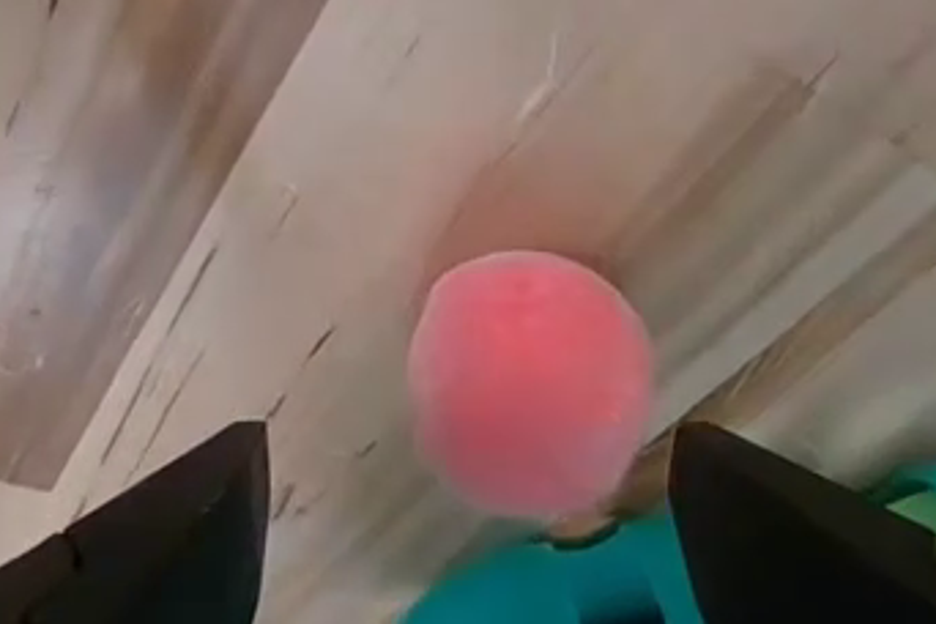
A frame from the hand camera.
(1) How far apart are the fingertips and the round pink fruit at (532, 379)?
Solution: 1.5 cm from the fingertips.
